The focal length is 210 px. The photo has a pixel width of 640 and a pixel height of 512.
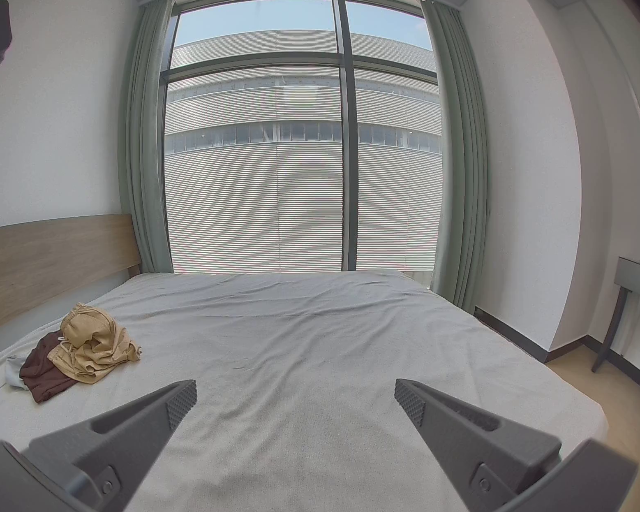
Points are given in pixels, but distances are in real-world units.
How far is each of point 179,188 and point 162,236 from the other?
1.309ft

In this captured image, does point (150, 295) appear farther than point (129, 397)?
Yes

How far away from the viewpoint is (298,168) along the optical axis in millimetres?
1511

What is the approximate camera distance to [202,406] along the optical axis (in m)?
0.346

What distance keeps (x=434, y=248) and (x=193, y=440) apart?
183.5 centimetres

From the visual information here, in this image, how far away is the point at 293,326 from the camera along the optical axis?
0.721 meters

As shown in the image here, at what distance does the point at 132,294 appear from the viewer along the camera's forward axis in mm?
894

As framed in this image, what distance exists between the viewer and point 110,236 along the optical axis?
3.281 feet

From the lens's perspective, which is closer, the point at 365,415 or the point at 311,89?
the point at 365,415

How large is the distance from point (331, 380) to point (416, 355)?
273 millimetres

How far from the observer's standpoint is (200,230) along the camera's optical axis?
1.461 meters

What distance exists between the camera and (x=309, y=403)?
1.257 feet

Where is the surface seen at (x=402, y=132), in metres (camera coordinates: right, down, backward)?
(0.640, -0.940, -1.475)

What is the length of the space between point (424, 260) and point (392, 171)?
733 millimetres

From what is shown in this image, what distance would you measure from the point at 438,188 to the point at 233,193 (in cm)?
157.2

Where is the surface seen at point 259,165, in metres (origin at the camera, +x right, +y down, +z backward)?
(-0.429, -0.667, -1.462)

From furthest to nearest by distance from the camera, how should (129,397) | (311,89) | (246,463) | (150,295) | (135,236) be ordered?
1. (311,89)
2. (135,236)
3. (150,295)
4. (129,397)
5. (246,463)

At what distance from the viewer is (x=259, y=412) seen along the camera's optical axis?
1.155ft

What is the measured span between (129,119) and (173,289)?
1.341m

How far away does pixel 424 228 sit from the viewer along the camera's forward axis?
1597 mm

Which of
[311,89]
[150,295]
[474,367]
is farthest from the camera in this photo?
[311,89]

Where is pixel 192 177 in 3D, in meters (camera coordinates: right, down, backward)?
(-0.945, -0.615, -1.392)

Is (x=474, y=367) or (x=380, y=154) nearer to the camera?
(x=474, y=367)
